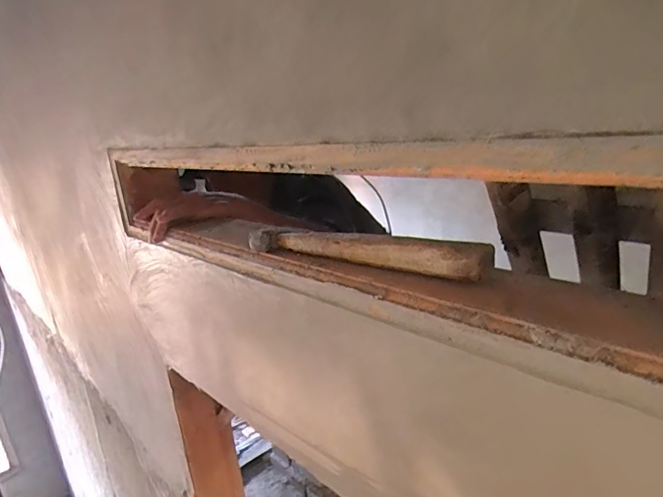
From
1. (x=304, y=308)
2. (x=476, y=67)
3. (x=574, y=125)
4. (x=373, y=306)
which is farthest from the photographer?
(x=304, y=308)

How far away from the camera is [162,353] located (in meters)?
0.788

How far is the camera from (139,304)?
0.804 metres

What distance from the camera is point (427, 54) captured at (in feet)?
0.901

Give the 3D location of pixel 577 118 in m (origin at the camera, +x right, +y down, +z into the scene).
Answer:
(0.132, -0.070, 0.229)

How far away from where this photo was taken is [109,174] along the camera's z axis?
0.757m

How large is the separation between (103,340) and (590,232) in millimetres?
1103

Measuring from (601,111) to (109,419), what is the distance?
56.36 inches

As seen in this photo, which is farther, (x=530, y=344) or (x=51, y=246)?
(x=51, y=246)

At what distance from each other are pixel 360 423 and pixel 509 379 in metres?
0.185

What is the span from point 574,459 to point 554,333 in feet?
0.283

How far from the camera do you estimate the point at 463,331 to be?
31.4cm

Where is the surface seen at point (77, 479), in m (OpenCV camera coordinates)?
(-1.281, 1.164, 2.159)

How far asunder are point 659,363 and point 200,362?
602 millimetres

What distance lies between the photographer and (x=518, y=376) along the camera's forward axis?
0.289m

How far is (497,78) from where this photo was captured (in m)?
0.253

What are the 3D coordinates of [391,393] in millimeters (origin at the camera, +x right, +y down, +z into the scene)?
(53, 130, 383)

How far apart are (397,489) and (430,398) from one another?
0.133 meters

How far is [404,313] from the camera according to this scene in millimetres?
349

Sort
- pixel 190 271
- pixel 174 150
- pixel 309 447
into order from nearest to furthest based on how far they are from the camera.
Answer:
pixel 309 447 → pixel 174 150 → pixel 190 271

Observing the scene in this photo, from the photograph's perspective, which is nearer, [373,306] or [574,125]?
[574,125]

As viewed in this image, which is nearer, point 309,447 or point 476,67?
point 476,67

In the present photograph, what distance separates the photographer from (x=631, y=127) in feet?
0.702
